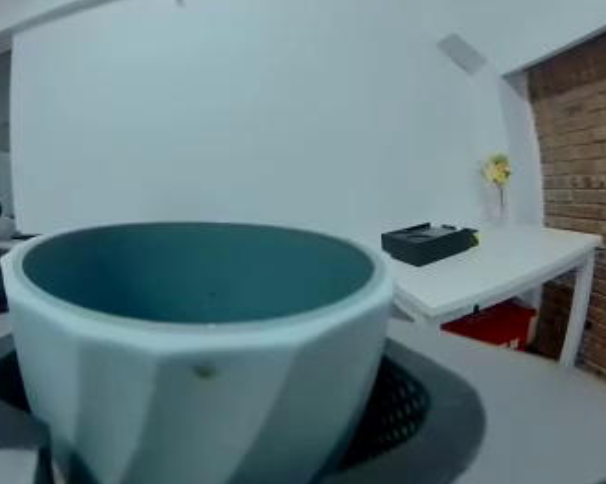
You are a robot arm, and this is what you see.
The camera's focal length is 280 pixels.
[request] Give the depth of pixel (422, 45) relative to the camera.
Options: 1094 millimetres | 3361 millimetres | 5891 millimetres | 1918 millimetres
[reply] 1094 millimetres
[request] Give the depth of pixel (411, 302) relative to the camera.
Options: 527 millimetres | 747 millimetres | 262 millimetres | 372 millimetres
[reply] 747 millimetres
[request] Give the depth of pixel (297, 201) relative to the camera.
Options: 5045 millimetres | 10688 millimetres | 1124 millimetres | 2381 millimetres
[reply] 1124 millimetres
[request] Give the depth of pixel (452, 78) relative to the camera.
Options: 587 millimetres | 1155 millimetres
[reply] 1155 millimetres
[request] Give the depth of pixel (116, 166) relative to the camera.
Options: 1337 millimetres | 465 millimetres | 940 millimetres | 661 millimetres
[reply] 940 millimetres
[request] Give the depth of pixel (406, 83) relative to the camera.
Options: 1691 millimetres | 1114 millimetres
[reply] 1114 millimetres
